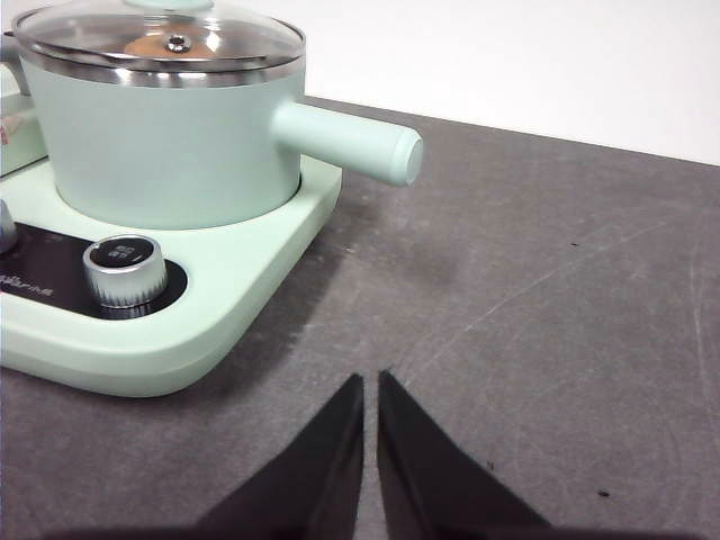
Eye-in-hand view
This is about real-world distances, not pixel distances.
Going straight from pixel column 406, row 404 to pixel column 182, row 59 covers 8 inches.
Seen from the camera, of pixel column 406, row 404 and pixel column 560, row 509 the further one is pixel column 560, row 509.
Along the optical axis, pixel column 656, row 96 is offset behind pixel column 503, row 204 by 6 inches.
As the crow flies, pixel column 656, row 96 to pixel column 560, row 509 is 23 inches.
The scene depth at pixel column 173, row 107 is 10 inches.
